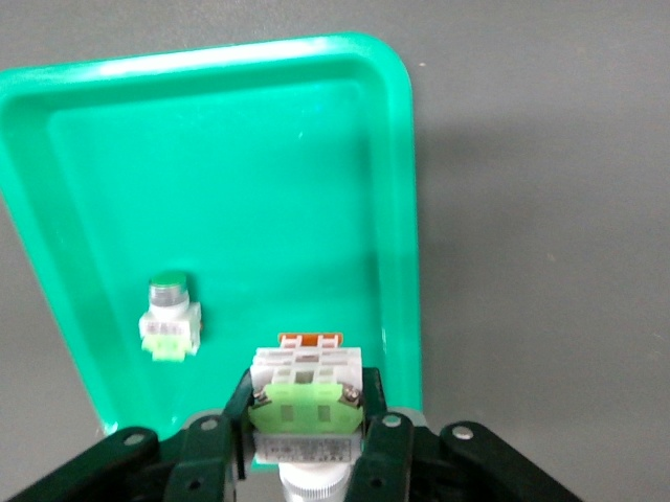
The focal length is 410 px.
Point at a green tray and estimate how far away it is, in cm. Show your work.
Location: (247, 167)
Endpoints: (31, 259), (414, 217)
Span in the image = √((414 - 31)² + (259 - 217)²) = 385 px
Real span ≈ 26.1 cm
Depth = focal length × real span / span in the image = 410 × 26.1 / 385 = 27.8 cm
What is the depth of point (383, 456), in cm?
9.5
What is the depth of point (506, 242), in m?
0.309
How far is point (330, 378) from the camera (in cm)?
13.9
